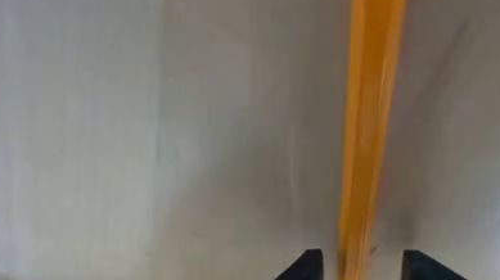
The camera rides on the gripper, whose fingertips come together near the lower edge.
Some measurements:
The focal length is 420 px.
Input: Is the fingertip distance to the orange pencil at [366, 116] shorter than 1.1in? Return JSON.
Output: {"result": false}
